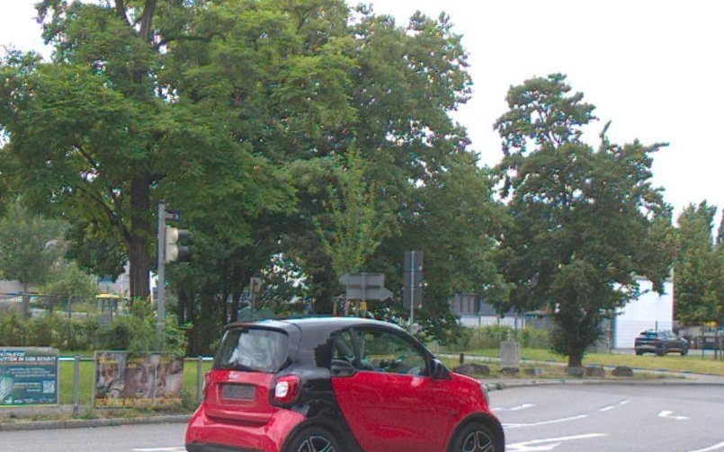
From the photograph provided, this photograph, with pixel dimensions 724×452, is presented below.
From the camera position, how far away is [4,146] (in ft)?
99.3

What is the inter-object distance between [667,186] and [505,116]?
740cm

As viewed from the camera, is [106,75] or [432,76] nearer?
[106,75]

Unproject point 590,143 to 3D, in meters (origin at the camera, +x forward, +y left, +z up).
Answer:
(62.08, -9.44, 3.26)

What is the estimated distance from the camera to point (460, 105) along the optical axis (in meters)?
55.2

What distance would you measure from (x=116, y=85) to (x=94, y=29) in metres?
1.56

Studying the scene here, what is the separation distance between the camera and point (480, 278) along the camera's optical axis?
1967 inches

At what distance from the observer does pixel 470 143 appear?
52917mm

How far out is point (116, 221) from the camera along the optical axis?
31589 mm

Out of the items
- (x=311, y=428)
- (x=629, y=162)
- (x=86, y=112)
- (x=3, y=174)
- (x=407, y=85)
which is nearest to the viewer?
(x=311, y=428)

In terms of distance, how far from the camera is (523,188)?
63.6 meters

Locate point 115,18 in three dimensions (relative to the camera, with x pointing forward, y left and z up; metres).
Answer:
(29.57, 5.02, 4.04)

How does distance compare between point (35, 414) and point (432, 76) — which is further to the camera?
point (432, 76)

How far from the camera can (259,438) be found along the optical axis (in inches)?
481

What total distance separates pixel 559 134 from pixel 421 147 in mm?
14896

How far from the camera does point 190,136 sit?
1152 inches

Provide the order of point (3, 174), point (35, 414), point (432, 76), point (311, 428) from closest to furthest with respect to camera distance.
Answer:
point (311, 428)
point (35, 414)
point (3, 174)
point (432, 76)

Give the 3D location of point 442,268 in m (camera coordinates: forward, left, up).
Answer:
(49.97, -2.73, -1.38)

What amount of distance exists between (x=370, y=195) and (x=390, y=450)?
112 feet

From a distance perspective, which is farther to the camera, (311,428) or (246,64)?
(246,64)

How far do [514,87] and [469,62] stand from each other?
14.1 meters

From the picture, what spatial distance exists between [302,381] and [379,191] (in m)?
34.8

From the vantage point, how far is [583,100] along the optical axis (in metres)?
63.6
